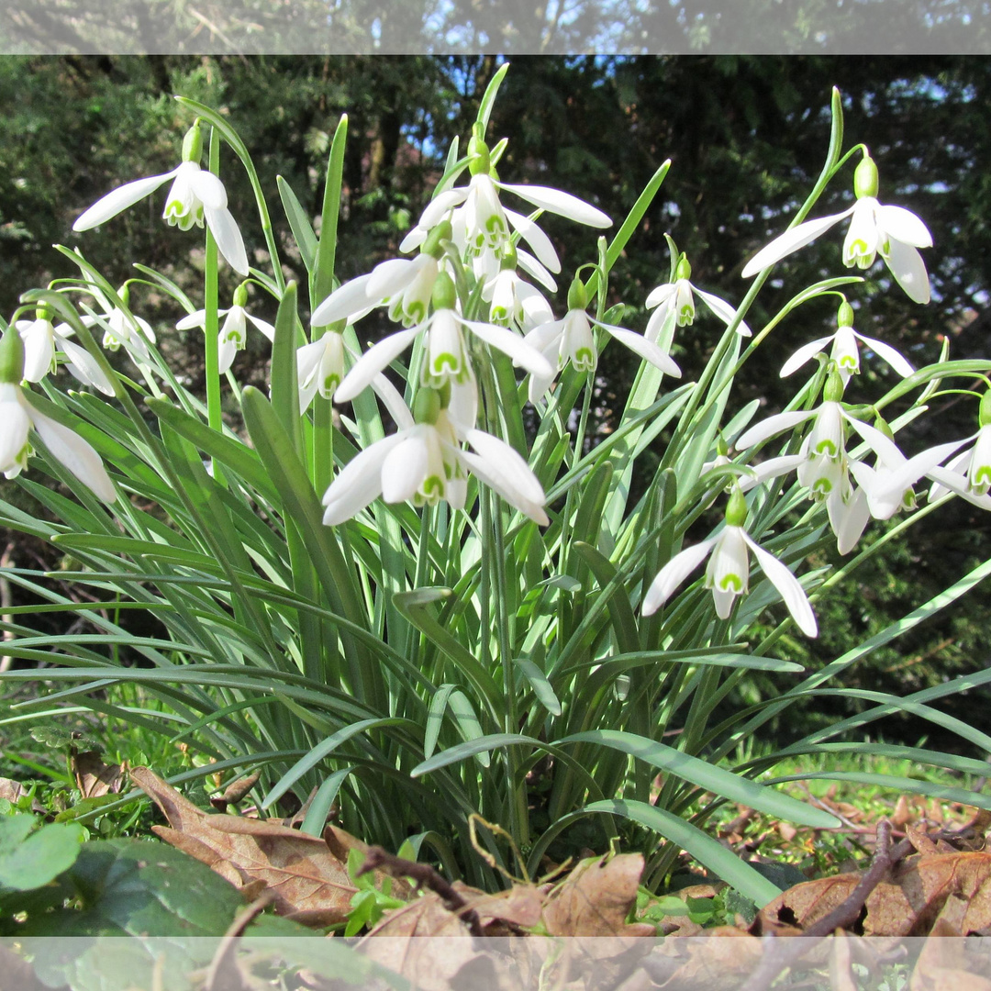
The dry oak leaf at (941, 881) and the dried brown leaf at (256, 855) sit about 10.5 cm from each other.
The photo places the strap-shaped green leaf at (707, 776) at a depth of 17.0 cm.
